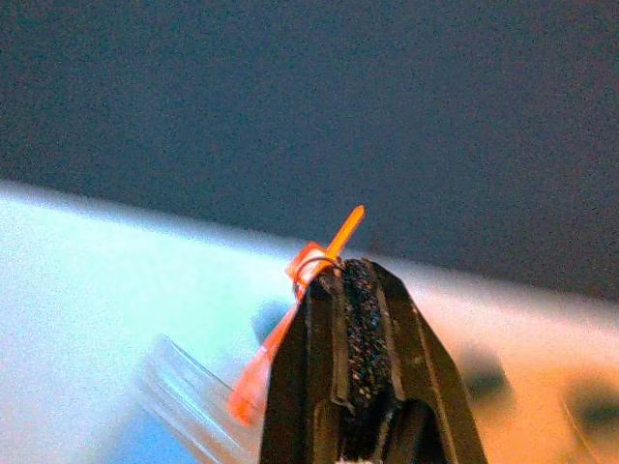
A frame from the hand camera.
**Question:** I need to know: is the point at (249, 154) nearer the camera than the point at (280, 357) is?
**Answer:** no

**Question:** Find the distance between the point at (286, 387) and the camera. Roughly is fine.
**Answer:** approximately 0.07 meters

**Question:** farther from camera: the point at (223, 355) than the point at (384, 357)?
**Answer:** yes

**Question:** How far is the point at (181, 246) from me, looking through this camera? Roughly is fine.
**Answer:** approximately 0.18 meters

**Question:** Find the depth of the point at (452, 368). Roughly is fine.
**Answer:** approximately 0.07 meters

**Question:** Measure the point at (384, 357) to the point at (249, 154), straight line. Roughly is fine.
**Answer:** approximately 0.13 meters

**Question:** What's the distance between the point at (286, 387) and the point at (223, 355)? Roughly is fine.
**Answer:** approximately 0.10 meters

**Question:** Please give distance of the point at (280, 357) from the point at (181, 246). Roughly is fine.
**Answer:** approximately 0.12 meters

